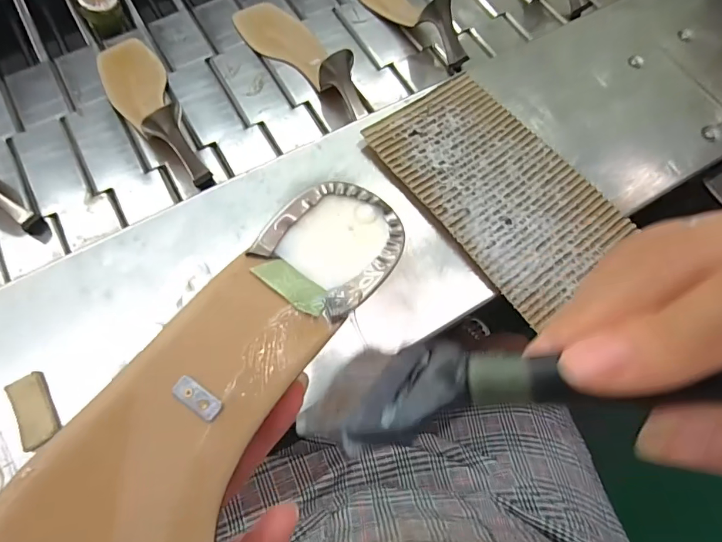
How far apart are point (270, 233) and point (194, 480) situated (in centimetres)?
8.5

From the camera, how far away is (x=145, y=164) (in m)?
0.514

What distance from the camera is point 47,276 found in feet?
1.330

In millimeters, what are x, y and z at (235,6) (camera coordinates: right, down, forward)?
(-178, -374, 611)

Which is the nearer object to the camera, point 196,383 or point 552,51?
point 196,383

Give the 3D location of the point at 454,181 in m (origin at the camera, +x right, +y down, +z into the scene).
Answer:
(0.099, -0.095, 0.467)

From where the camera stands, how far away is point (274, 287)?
150mm

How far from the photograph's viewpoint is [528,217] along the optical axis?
1.508ft

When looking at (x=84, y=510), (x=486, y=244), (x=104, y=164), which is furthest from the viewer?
(x=104, y=164)

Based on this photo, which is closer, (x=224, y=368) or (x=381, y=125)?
(x=224, y=368)

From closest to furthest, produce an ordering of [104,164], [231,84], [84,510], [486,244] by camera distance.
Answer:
[84,510], [486,244], [104,164], [231,84]

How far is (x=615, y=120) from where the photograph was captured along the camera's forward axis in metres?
0.517

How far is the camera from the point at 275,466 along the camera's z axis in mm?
462

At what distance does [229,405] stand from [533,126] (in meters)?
0.501

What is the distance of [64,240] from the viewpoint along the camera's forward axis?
47.2 centimetres

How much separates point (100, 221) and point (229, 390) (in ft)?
1.443

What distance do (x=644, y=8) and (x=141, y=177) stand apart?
683mm

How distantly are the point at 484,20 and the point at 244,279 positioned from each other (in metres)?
0.648

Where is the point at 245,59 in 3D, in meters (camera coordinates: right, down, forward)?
(-0.155, -0.284, 0.580)

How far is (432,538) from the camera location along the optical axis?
326 millimetres

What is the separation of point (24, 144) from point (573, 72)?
0.674 m

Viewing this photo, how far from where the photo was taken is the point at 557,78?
545 mm

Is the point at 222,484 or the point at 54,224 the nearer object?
the point at 222,484
